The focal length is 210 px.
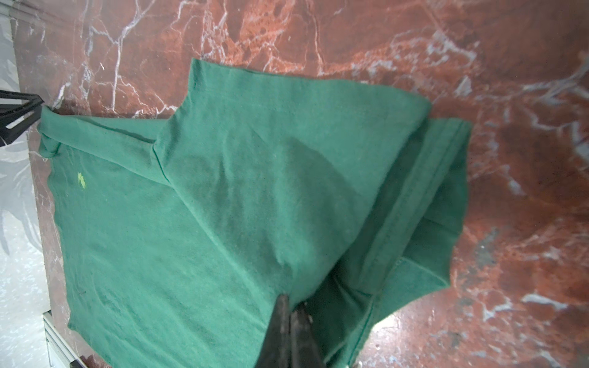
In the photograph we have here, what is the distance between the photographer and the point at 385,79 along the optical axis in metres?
0.123

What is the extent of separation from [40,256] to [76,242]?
0.338 metres

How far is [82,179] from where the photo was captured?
0.337m

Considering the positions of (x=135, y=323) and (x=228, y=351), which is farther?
(x=135, y=323)

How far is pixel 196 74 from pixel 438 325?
0.255 m

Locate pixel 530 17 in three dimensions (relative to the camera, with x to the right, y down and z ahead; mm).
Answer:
(110, -71, 94)

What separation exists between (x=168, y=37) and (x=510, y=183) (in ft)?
0.947

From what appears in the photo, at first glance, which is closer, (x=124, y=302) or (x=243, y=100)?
(x=243, y=100)

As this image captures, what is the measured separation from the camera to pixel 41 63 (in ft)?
1.253

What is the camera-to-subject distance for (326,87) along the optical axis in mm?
138

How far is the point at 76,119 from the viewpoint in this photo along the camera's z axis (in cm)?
30.5

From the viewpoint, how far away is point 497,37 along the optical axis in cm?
10.0

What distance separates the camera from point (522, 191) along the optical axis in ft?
0.332

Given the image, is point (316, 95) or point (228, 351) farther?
point (228, 351)

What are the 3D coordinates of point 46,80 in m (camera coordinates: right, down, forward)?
(-0.438, -0.180, 0.378)

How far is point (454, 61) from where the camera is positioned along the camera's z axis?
108 millimetres

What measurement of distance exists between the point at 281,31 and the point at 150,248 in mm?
258
